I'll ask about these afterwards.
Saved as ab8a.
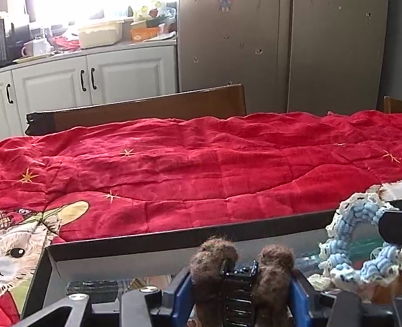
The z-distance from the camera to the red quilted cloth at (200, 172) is 36.7 cm.
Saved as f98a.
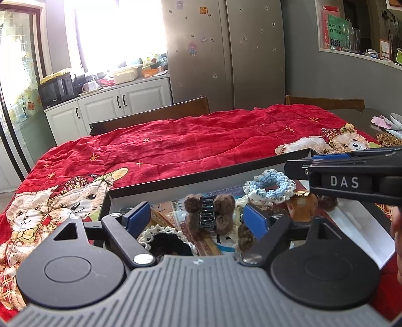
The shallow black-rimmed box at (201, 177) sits 25.2 cm from the camera.
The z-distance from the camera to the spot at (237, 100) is 135.9 cm.
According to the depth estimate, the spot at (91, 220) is 23.4 cm from the camera.
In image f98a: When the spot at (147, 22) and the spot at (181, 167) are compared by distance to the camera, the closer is the spot at (181, 167).
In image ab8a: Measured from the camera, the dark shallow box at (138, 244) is 21.5 cm away.
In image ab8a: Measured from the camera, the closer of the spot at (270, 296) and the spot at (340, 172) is the spot at (270, 296).
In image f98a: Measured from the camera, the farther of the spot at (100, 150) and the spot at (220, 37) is the spot at (220, 37).
